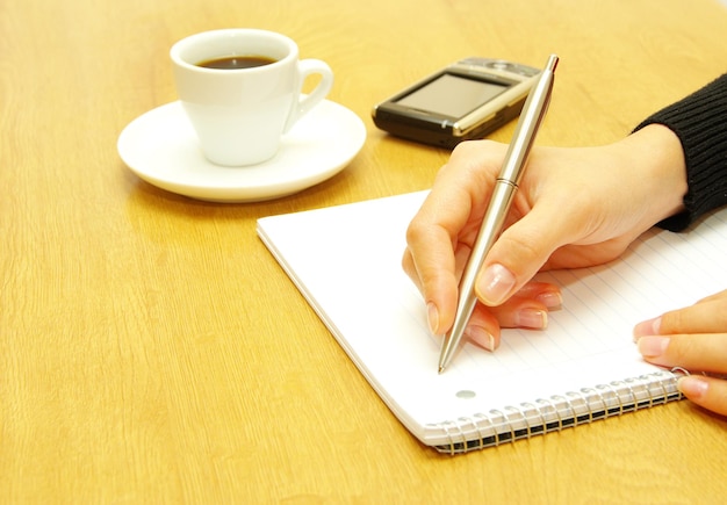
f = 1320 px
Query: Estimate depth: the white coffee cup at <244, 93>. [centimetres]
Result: 66cm.
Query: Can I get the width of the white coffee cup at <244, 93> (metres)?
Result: 0.07m.
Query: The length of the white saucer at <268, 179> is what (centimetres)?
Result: 13cm.
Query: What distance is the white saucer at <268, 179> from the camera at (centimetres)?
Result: 67cm.
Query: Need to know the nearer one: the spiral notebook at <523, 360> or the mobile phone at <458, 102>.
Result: The spiral notebook.
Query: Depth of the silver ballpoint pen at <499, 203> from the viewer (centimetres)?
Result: 56cm.
